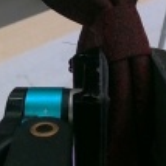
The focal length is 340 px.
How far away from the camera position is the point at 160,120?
9.3 cm

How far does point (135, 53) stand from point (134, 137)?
2.5 centimetres

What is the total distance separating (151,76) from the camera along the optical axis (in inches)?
4.07

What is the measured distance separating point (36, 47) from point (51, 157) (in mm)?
365

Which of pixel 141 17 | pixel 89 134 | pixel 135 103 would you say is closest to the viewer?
pixel 89 134

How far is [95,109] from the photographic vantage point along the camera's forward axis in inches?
3.15

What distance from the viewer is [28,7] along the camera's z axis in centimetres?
145.1

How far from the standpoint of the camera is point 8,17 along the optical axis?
1.41 meters

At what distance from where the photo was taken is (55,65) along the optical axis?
383mm

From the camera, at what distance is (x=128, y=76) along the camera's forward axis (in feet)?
0.33

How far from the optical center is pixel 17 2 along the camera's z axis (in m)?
1.47

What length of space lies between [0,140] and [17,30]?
0.38m

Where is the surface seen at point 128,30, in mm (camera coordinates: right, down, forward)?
(15, -17, 108)

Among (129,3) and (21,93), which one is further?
(129,3)

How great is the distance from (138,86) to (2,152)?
0.151 feet

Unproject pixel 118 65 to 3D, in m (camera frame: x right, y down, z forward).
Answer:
(0.011, -0.005, 0.102)

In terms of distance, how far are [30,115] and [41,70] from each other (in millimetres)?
295

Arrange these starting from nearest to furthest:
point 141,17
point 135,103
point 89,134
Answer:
point 89,134
point 135,103
point 141,17

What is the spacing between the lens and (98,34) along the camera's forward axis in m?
0.11

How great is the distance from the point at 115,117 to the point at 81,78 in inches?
0.61

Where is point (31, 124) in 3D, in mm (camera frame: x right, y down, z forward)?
(-11, 9, 75)
